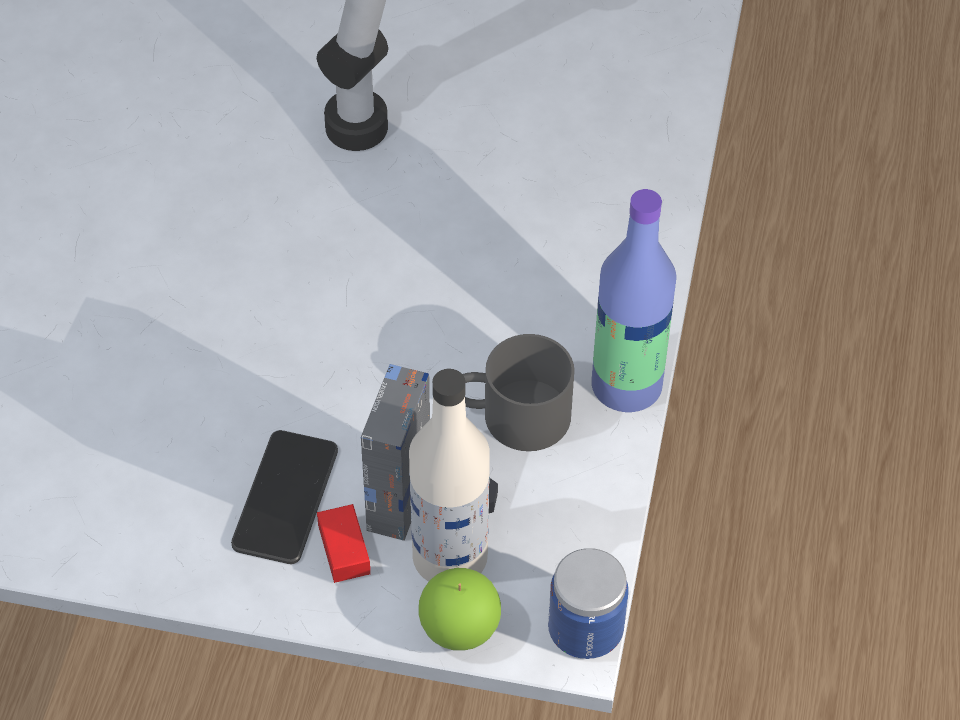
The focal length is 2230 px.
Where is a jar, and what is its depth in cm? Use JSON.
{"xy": [588, 603], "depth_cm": 210.4}
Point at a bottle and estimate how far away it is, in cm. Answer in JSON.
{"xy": [449, 484], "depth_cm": 207.2}
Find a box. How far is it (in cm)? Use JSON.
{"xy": [392, 449], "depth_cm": 212.4}
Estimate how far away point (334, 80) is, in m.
2.481
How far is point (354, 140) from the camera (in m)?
2.542
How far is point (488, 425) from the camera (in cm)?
233.1
